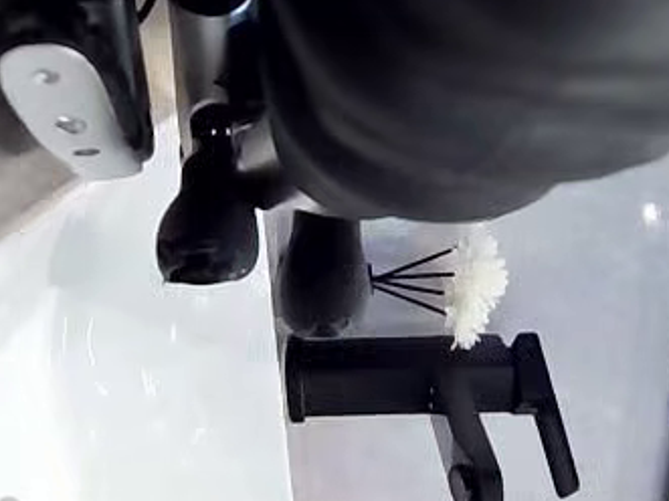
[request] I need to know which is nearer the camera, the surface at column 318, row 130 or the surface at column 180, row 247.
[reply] surface at column 318, row 130
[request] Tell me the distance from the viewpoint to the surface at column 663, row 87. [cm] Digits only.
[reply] 6.7
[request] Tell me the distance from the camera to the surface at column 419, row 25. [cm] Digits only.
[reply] 6.1
